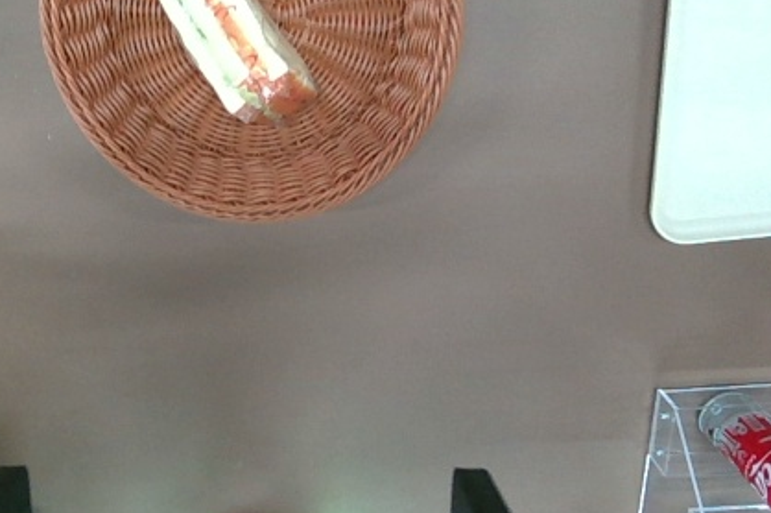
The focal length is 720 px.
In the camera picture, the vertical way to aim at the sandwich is up.
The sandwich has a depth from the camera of 440 mm.
